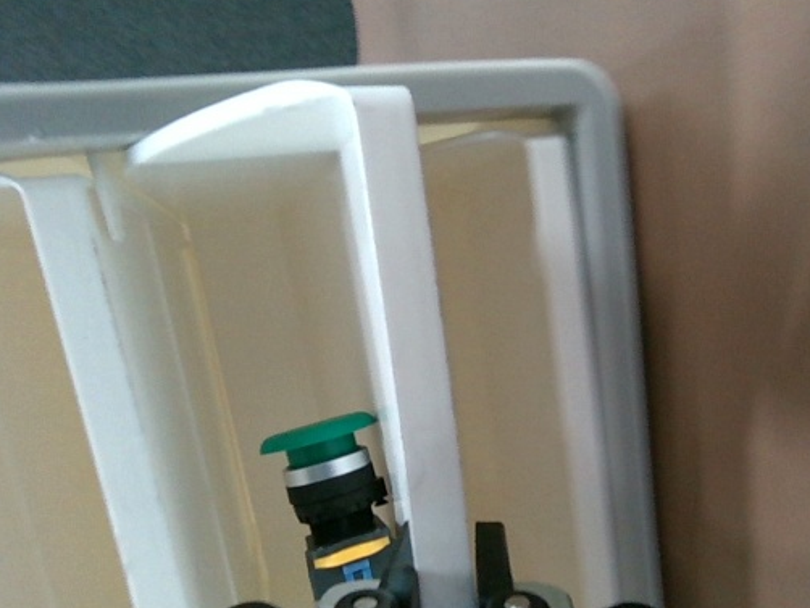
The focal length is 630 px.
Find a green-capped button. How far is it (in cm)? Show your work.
Position in the image: (325, 441)
Edge pixels: (314, 423), (325, 460)
Apparent span = √((325 - 314)² + (460 - 423)²) = 39 px
Physical span ≈ 1.2 cm
Distance = focal length × physical span / apparent span = 630 × 1.2 / 39 = 19.4 cm
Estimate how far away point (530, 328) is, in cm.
22.6
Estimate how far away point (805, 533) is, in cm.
15.6
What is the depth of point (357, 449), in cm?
17.9
